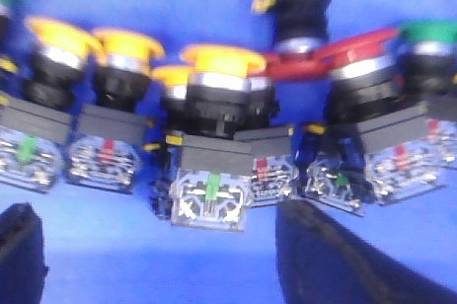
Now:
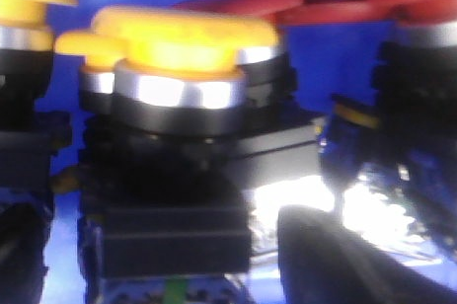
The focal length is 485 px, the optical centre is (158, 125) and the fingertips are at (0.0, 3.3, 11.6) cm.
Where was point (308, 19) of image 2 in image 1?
[283, 71]
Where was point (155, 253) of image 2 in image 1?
[206, 156]
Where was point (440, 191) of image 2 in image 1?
[356, 158]
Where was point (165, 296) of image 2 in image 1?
[210, 181]
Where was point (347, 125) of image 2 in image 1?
[309, 135]
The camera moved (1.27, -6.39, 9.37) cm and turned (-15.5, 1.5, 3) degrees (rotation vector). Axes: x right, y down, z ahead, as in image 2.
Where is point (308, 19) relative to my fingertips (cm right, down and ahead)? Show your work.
Match in image 1: (283, 71)
Lens distortion: small
Without the rotation = (283, 71) rotated by (15.5, -1.5, -3) degrees = (271, -75)
Disparity in y = -75 − 19 = -94 px
Pixels from centre = -75 − 125 = -200 px
Depth = (focal length × move down − pixels from centre × move ahead) / disparity = (485 × (-6.39) − (-200) × 9.37) / (-94) = (-3099.15 − (-1874)) / (-94) = -1225.15 / (-94) = 13.0 cm
Right of the camera = (x − centre x) × depth / focal length = (308 − 158) × 13.0 / 485 = 4.0 cm
Down from the camera = (y − centre y) × depth / focal length = (19 − 125) × 13.0 / 485 = -2.8 cm
From the fingertips = (right, down, depth) − fingertips = (4.0, -2.8, 13.0) − (0.0, 3.3, 11.6) = (4.0, -6.1, 1.4) cm
Is that point where the fingertips would close? no
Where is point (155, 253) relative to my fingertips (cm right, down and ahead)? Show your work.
Match in image 1: (206, 156)
Lens distortion: small
Without the rotation = (206, 156) rotated by (15.5, -1.5, -3) degrees = (192, 21)
Disparity in y = 21 − 253 = -232 px
Pixels from centre = 21 − 125 = -104 px
Depth = (focal length × move down − pixels from centre × move ahead) / disparity = (485 × (-6.39) − (-104) × 9.37) / (-232) = (-3099.15 − (-974.48)) / (-232) = -2124.67 / (-232) = 9.2 cm
Right of the camera = (x − centre x) × depth / focal length = (155 − 158) × 9.2 / 485 = -0.1 cm
Down from the camera = (y − centre y) × depth / focal length = (253 − 125) × 9.2 / 485 = 2.4 cm
From the fingertips = (right, down, depth) − fingertips = (-0.1, 2.4, 9.2) − (0.0, 3.3, 11.6) = (-0.1, -0.9, -2.4) cm
Is that point where the fingertips would close? maybe
